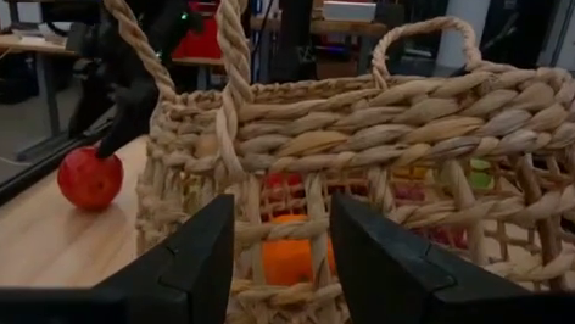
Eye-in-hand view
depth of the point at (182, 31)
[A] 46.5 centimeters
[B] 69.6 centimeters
A

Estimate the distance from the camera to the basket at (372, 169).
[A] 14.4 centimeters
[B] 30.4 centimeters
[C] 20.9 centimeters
A

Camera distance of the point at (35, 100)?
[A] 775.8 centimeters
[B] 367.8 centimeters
B

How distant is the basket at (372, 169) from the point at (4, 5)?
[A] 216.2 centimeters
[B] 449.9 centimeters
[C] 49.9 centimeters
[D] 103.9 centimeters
B

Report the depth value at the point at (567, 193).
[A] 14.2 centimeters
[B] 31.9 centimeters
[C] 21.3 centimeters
A

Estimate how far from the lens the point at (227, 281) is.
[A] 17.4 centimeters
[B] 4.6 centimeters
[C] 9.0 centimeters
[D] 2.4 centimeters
C

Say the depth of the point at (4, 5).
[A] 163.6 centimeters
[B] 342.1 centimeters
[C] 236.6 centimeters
B

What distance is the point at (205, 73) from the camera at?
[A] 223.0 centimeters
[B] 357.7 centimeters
A

